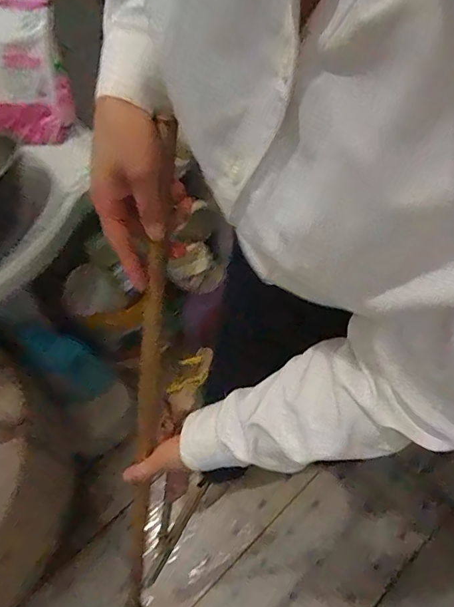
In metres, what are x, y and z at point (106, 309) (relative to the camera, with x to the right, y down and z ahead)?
(-0.297, 0.017, 1.092)

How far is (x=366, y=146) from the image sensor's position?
19.6 centimetres

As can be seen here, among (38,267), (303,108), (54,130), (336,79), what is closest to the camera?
(336,79)

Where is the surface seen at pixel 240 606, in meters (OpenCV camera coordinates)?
(0.031, 0.715, 1.004)

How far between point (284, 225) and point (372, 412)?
16.0 cm

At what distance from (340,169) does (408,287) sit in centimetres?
7.2

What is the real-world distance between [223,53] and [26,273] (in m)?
0.55

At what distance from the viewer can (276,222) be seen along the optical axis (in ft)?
0.90

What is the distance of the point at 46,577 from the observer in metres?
1.02

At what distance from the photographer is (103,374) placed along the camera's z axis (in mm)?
1126

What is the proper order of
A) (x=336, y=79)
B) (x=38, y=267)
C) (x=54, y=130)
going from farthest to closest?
(x=54, y=130)
(x=38, y=267)
(x=336, y=79)

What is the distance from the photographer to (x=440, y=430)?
1.021ft

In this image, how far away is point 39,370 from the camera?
993 mm

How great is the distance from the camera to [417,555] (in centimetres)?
104.0

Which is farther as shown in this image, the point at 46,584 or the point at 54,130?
the point at 46,584

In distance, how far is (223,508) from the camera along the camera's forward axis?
1.14 meters

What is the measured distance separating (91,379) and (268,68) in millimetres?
989

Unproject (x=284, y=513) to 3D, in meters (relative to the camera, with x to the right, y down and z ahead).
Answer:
(0.147, 0.542, 1.114)

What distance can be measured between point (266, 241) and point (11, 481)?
66.2 centimetres

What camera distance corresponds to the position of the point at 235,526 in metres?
1.11

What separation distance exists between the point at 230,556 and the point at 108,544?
1.036 feet

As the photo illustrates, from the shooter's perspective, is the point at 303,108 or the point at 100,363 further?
the point at 100,363

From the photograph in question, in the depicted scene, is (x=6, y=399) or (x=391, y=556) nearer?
(x=6, y=399)
